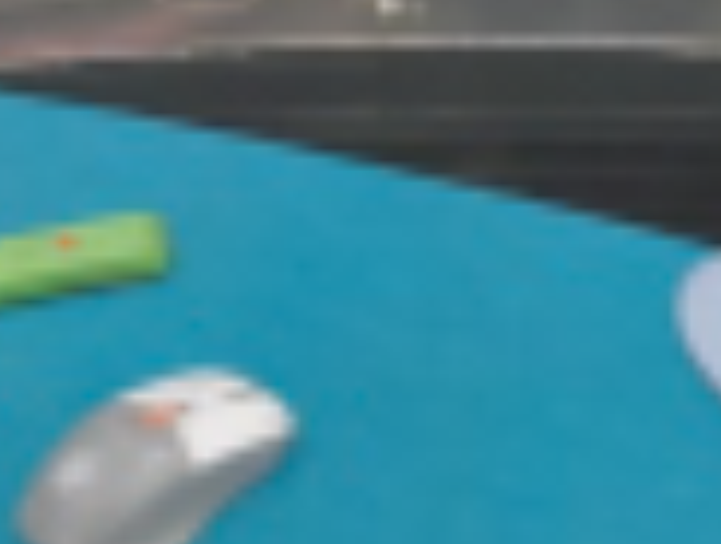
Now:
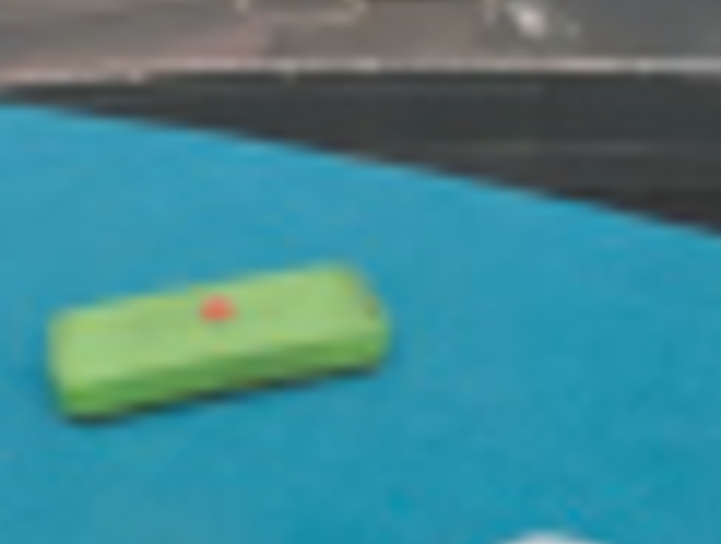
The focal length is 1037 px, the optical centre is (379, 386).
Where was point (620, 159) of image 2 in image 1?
[446, 116]
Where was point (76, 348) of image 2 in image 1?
out of view
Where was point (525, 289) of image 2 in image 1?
[280, 225]
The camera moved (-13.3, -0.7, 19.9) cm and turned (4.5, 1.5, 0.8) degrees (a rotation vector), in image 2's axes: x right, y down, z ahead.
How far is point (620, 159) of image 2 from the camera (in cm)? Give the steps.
Match in image 1: (446, 116)
Lens distortion: too large to triangulate
Estimated depth ≈ 68.4 cm
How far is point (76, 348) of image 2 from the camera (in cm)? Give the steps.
Match in image 1: out of view, so can't triangulate
Estimated depth ≈ 33.0 cm
